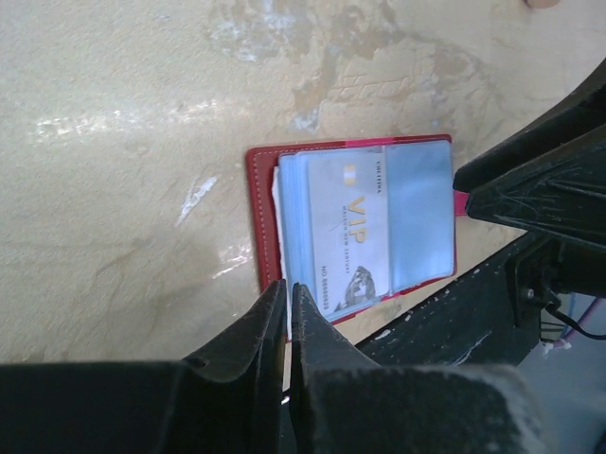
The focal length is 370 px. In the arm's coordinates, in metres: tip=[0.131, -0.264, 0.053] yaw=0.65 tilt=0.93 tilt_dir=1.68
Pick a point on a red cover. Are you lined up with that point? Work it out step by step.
Red cover: at (261, 158)
Going straight down, the gripper lands at: (243, 273)
Offset right in the picture ≈ 0.007 m
Offset up in the picture ≈ 0.056 m
Picture right, in the arm's axes = (cos(yaw), sin(yaw)) = (cos(0.65), sin(0.65)) = (0.796, 0.605)
Picture up, in the arm's axes = (-sin(yaw), cos(yaw)) = (-0.605, 0.796)
Move = offset right × picture right + offset up × picture up = 0.007 × (0.796, 0.605) + 0.056 × (-0.605, 0.796) = (-0.028, 0.049) m
New position = tip + move = (0.131, -0.264) + (-0.028, 0.049) = (0.103, -0.215) m
Distance to move = √((-0.028)² + 0.049²) = 0.056 m
Lined up (within 0.02 m)? 0.056 ≥ 0.02, so no
